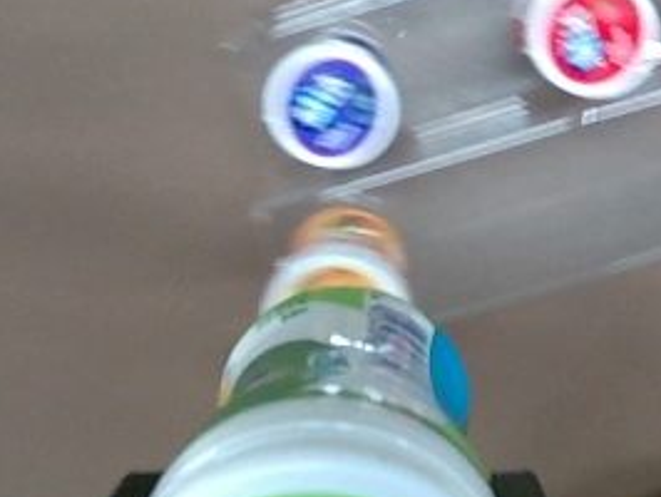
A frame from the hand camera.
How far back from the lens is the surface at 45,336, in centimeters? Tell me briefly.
In this image, the depth of the surface at 45,336 is roughly 64.7 centimeters.
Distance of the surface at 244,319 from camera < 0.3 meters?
No.
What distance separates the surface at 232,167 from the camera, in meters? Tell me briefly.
The surface at 232,167 appears at a camera distance of 0.607 meters.
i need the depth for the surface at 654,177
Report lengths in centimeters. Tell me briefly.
Along the camera's viewing axis, the surface at 654,177 is 58.8 centimeters out.
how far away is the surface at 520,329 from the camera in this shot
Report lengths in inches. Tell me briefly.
The surface at 520,329 is at a depth of 24.6 inches.
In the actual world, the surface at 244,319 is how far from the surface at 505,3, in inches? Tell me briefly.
Taking depth into account, the surface at 244,319 and the surface at 505,3 are 10.3 inches apart.
